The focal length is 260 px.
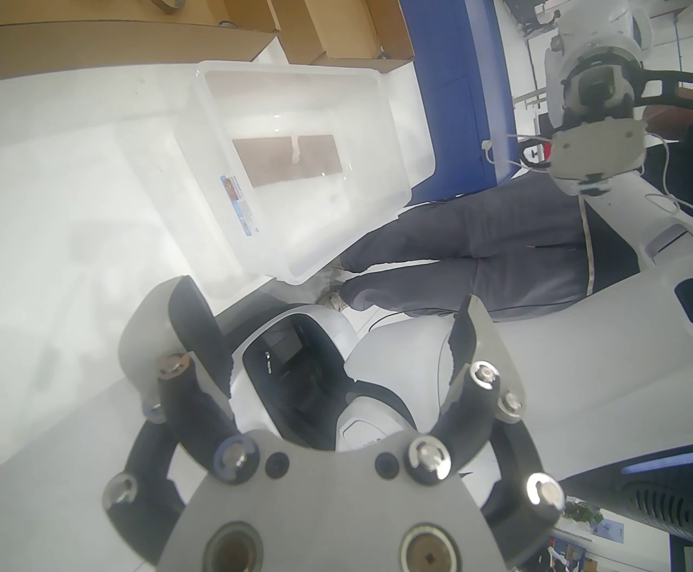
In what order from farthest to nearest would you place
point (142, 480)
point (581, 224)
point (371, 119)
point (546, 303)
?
point (546, 303) → point (581, 224) → point (371, 119) → point (142, 480)

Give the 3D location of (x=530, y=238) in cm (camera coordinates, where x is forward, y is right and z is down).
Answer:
(64.9, 50.0, -12.3)

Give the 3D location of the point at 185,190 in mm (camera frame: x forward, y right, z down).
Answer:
(270, -160, -102)

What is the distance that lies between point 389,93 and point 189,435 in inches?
28.20

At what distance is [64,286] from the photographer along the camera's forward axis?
20.1cm

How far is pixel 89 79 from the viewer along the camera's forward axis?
0.208 m

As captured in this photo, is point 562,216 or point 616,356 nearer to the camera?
point 616,356

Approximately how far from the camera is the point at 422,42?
2.263 feet

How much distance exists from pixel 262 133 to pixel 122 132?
0.163 metres

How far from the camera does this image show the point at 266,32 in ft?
0.894

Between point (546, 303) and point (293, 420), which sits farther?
point (293, 420)

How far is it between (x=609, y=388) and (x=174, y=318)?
1.383 feet

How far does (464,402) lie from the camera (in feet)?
0.245

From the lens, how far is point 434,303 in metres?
0.876

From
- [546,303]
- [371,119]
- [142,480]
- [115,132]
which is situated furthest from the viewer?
[546,303]

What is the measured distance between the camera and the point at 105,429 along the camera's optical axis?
21.5 cm

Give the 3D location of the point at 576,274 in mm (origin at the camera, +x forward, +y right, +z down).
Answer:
(578, 561, -26)

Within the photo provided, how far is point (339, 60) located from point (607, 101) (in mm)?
347

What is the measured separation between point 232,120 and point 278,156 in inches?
2.76

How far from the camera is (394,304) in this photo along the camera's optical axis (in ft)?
3.294

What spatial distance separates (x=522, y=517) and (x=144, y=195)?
0.328 m

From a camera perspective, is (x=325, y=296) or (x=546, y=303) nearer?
(x=546, y=303)

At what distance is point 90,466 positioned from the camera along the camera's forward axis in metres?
0.205
